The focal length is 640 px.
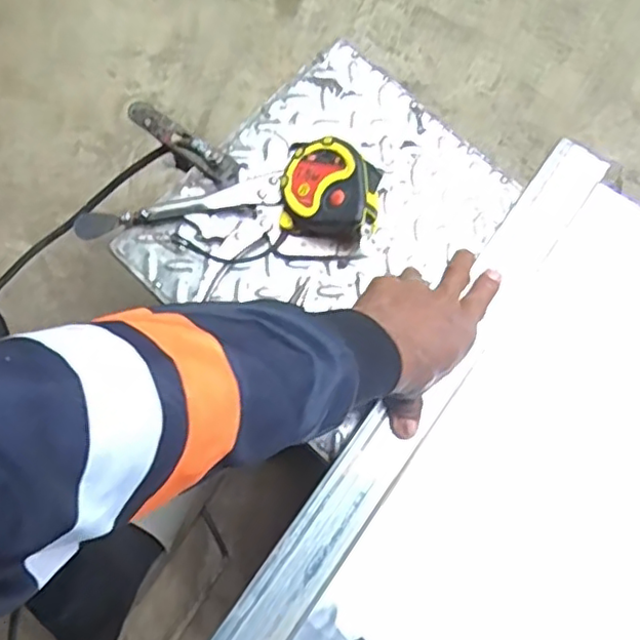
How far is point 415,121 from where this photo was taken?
0.598 metres

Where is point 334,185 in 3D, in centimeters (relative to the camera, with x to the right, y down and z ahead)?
(1.2, -11.1, 52.5)

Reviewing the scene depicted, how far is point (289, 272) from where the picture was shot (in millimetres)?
569

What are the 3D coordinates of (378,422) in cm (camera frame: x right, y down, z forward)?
(4.7, 8.1, 50.5)

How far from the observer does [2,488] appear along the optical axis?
0.187m

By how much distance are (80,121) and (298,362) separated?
75.5 centimetres

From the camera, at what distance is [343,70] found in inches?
24.04

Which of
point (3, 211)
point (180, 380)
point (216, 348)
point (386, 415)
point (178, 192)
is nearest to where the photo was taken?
point (180, 380)

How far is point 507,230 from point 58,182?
26.08 inches

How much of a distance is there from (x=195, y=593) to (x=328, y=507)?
37.7 centimetres

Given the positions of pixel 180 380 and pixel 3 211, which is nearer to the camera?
pixel 180 380

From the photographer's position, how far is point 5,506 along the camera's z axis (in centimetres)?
18.9

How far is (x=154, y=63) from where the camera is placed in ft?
3.132

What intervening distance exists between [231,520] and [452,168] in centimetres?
50.3

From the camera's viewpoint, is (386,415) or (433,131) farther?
(433,131)

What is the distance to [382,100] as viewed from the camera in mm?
604

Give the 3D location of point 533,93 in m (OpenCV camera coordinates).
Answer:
(0.318, -0.336, 0.951)

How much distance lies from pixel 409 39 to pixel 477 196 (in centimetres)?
50.6

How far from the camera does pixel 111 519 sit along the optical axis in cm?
24.6

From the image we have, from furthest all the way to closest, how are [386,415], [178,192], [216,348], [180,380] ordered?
[178,192], [386,415], [216,348], [180,380]

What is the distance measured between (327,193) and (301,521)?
0.263 meters

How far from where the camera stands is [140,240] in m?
0.571

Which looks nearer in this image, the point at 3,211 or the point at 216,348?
the point at 216,348
